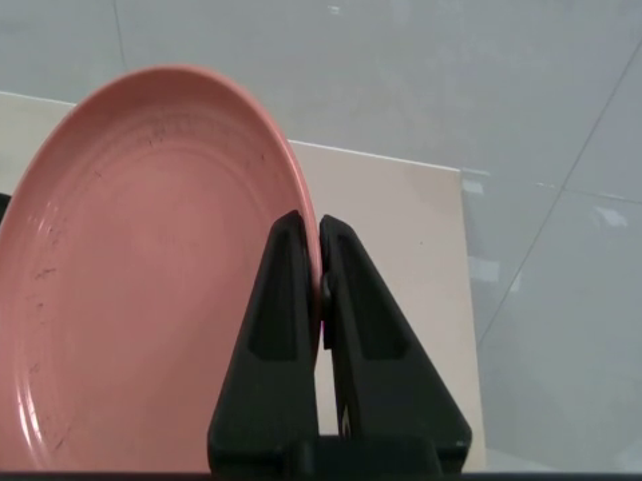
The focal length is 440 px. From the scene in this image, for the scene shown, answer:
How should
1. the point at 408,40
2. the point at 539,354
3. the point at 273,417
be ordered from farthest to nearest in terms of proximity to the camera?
the point at 539,354, the point at 408,40, the point at 273,417

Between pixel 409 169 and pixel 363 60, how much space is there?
18.2cm

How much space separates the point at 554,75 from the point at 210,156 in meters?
0.62

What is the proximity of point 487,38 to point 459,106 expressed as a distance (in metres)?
0.10

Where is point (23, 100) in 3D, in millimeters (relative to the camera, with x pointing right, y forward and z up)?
(-594, 818, 280)

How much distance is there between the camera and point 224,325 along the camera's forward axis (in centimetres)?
13.7

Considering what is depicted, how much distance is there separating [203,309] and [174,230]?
0.03m

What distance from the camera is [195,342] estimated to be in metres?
0.14

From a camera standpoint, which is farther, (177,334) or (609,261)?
(609,261)

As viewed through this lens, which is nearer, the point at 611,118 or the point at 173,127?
the point at 173,127

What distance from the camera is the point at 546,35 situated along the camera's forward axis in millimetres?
583

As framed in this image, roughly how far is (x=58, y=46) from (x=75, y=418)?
2.852 ft

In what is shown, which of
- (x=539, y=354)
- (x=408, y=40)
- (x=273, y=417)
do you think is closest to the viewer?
(x=273, y=417)

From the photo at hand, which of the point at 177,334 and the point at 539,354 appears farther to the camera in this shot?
the point at 539,354

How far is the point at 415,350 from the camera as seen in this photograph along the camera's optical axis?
8.0 centimetres

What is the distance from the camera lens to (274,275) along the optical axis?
0.09 m

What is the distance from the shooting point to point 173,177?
0.15m

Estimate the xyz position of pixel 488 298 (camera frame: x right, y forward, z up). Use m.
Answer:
(0.321, 0.875, -0.113)

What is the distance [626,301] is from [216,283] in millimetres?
893

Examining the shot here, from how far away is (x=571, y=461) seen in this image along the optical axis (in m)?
1.10

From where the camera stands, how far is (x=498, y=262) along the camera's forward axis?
819 mm

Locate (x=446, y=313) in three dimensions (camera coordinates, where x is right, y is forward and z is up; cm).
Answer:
(12.9, 47.2, -7.7)

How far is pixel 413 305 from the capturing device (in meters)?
0.48
